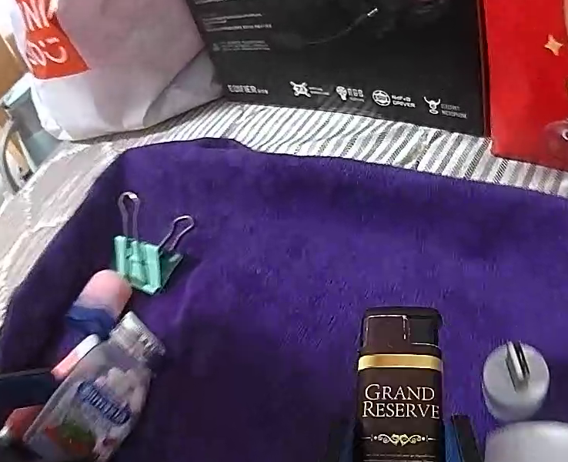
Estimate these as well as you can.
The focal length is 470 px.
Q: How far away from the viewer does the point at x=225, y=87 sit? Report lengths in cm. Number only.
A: 36.8
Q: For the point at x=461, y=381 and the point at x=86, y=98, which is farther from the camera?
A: point at x=86, y=98
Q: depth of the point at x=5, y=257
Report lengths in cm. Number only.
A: 38.0
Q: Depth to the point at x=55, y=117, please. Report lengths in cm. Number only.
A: 41.8
